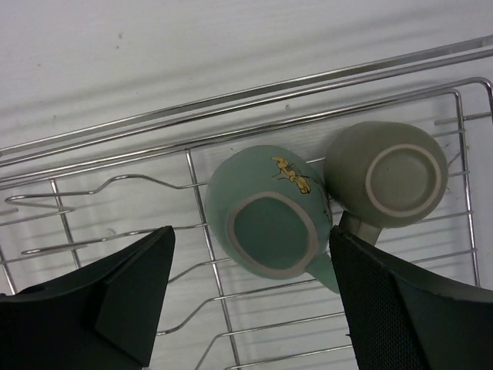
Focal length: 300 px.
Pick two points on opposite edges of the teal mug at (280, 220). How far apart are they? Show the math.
True span ≈ 7.2 cm
Edge pixels: (210, 227), (331, 215)
Span in pixels = sqrt((331 - 210)^2 + (227 - 215)^2) = 122 px
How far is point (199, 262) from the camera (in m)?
0.259
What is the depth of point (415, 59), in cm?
22.5
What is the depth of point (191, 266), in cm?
26.0
